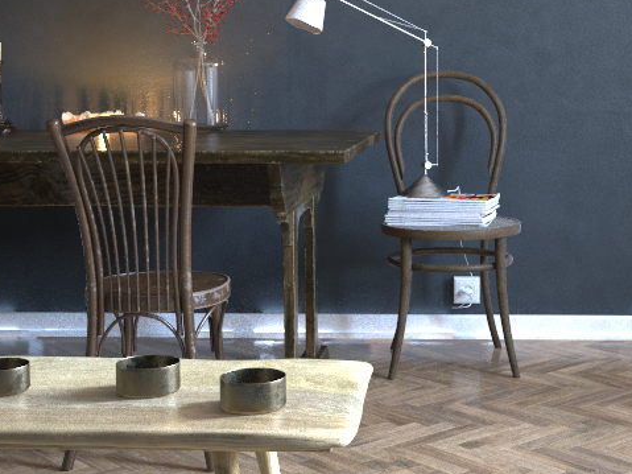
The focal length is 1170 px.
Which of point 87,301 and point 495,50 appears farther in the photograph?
point 495,50

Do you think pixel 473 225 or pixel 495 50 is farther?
pixel 495 50

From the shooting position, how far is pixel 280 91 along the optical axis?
159 inches

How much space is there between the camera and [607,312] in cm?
398

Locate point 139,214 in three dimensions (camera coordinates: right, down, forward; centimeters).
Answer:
(-61, -8, 416)

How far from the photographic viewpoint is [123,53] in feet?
13.4

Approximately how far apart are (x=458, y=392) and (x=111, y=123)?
134 cm

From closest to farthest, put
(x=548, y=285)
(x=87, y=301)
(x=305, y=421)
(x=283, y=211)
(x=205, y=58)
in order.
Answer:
(x=305, y=421), (x=87, y=301), (x=283, y=211), (x=205, y=58), (x=548, y=285)

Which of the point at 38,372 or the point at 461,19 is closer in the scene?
the point at 38,372

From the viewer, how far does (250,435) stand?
1195 mm

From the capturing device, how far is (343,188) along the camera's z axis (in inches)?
160

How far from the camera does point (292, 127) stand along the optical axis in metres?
4.05

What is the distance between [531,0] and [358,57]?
0.62 meters

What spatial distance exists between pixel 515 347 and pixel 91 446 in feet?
9.03

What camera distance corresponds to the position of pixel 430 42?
3.62 meters

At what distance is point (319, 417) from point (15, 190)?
2.09 metres

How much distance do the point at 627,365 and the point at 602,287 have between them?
1.41 ft

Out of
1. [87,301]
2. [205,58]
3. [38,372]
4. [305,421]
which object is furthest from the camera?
[205,58]

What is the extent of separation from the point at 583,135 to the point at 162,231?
58.9 inches

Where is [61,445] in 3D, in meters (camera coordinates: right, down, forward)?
(-0.27, 0.22, 1.29)

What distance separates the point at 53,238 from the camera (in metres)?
4.21

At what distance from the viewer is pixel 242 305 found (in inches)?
164

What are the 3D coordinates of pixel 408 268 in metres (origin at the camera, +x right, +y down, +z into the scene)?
(0.28, 0.09, 3.49)
